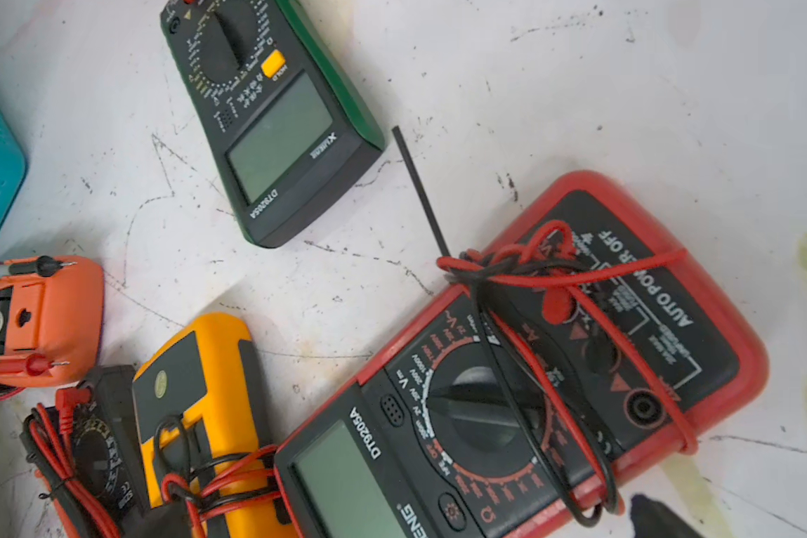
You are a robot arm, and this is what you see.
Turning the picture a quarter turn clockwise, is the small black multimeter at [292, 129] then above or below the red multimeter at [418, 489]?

above

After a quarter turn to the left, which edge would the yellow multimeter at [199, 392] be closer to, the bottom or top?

bottom

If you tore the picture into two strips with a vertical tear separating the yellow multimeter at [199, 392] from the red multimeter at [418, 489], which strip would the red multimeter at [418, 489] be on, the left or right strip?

right

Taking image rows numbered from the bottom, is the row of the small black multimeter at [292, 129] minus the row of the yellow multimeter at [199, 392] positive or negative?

positive

